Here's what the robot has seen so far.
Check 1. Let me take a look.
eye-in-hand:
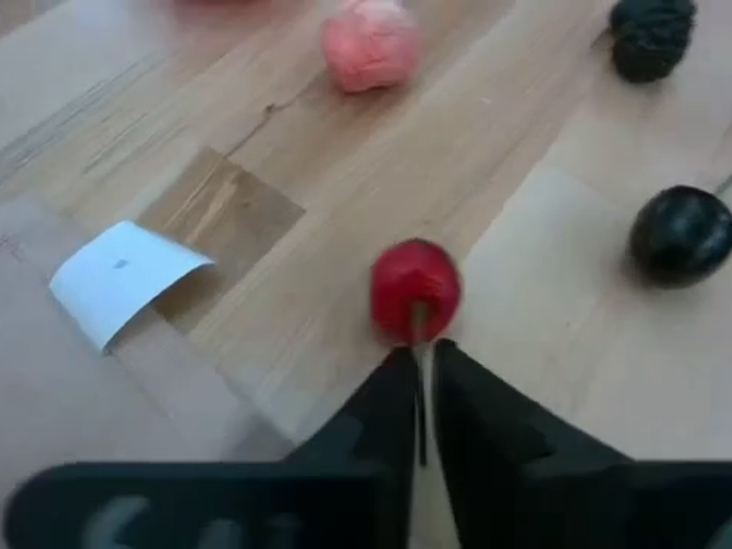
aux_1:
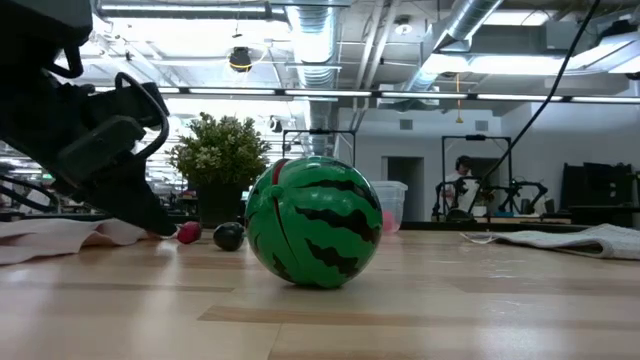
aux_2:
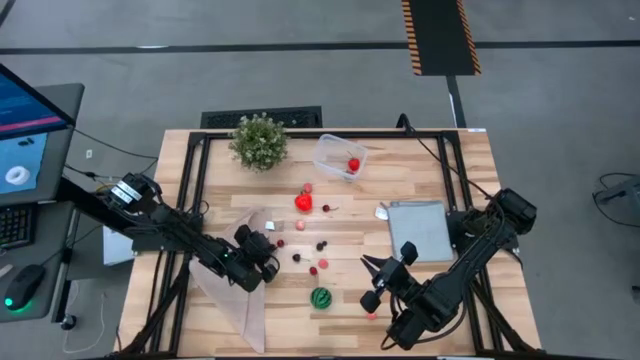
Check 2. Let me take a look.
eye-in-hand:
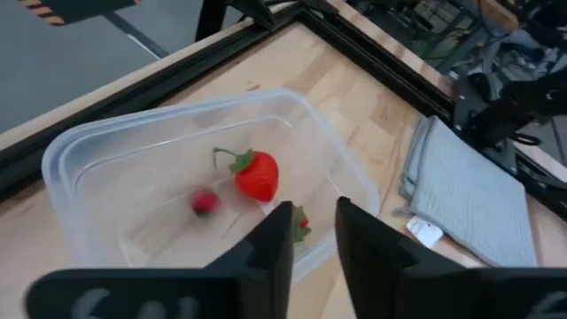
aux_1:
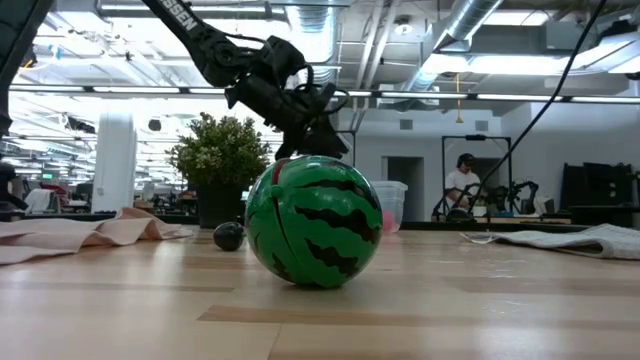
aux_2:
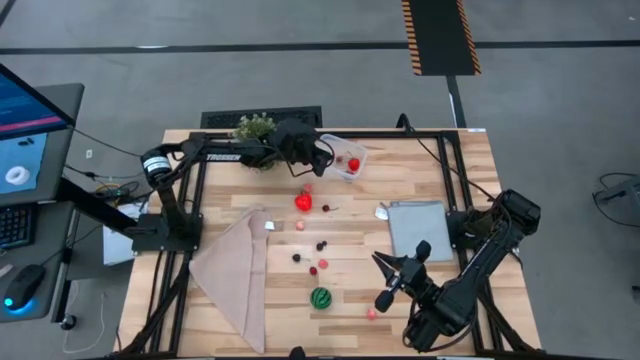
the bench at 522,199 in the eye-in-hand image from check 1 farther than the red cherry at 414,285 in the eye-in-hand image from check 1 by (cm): 3.7
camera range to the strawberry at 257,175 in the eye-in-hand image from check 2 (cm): 23.7
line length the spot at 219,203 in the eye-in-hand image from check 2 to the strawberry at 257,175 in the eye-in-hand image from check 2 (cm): 3.9
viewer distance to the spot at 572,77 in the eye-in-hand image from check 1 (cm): 17.7
